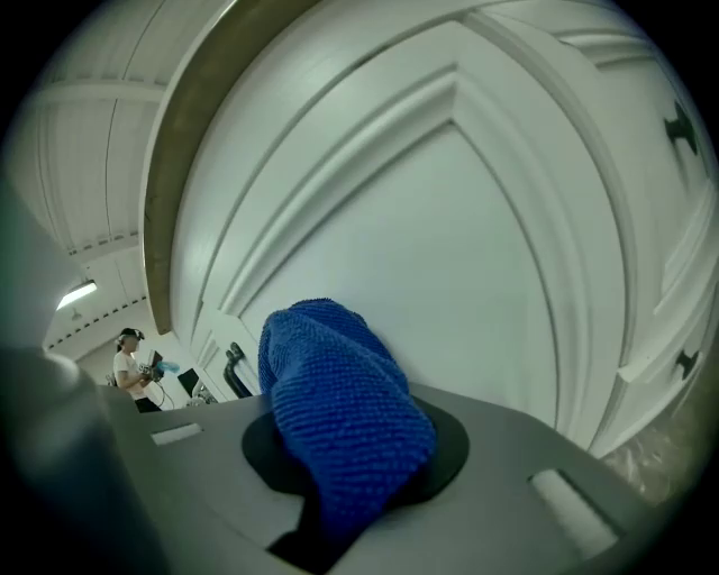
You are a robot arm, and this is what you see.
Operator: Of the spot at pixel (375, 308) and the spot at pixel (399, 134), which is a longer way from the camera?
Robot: the spot at pixel (375, 308)
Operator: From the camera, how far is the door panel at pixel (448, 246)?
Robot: 2.4 inches
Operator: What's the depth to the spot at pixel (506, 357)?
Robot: 2.6 inches
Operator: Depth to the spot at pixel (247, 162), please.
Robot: 3.0 inches
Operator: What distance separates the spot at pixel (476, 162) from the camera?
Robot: 1.8 inches
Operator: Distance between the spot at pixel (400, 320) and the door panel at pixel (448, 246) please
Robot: 1.6 inches
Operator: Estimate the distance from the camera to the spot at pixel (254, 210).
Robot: 3.3 inches
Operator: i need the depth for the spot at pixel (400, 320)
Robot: 3.1 inches
